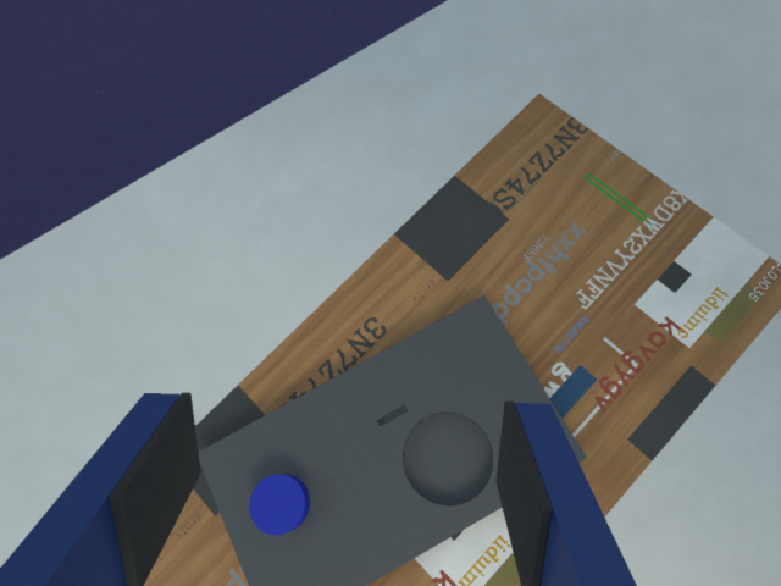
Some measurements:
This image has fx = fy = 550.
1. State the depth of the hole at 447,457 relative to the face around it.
approximately 1 cm
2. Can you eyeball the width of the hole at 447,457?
approximately 5 cm
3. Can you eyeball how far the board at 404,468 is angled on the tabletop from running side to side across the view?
approximately 28 degrees
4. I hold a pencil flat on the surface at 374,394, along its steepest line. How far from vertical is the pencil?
approximately 90 degrees
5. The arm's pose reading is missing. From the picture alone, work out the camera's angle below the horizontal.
approximately 72 degrees
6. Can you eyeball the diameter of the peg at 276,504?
approximately 3 cm
